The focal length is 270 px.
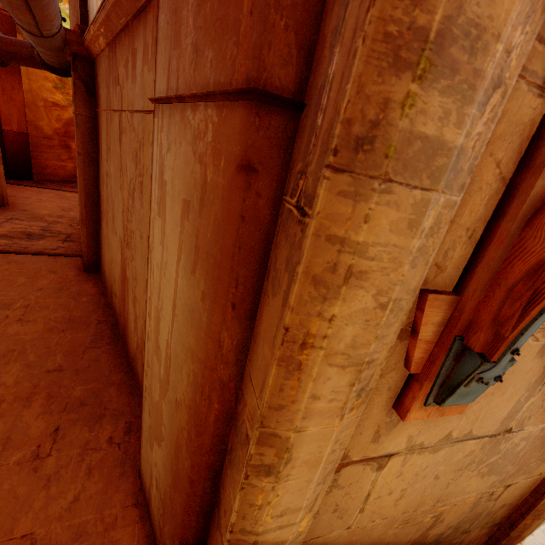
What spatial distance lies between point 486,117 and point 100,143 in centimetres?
560

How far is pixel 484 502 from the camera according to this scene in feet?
6.31

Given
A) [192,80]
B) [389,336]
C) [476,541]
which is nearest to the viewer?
[389,336]

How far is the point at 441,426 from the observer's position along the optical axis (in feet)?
4.10

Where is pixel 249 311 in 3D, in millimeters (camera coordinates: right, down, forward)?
(-87, 144, 1014)

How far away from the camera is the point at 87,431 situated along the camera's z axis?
288 cm

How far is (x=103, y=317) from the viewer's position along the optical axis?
15.1 ft

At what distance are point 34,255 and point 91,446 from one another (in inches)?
205

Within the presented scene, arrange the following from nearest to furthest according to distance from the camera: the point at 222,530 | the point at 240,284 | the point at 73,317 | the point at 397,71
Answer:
the point at 397,71 < the point at 240,284 < the point at 222,530 < the point at 73,317

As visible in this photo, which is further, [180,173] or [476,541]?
[476,541]

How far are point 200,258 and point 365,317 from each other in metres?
0.69

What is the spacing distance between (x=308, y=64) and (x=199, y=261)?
0.74 m

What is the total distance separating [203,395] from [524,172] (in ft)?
4.37

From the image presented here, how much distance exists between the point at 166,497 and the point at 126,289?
2.56m

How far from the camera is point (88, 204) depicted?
208 inches

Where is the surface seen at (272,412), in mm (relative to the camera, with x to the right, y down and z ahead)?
(-1, 387, 752)

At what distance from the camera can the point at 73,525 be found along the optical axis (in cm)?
219

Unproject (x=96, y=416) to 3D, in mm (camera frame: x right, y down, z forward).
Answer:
(-1961, 1610, 3039)

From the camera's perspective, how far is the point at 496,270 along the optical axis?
31.1 inches

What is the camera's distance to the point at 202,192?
1034 millimetres

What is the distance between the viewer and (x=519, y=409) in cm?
141

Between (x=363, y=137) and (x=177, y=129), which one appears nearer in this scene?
(x=363, y=137)

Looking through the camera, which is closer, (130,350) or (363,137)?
(363,137)
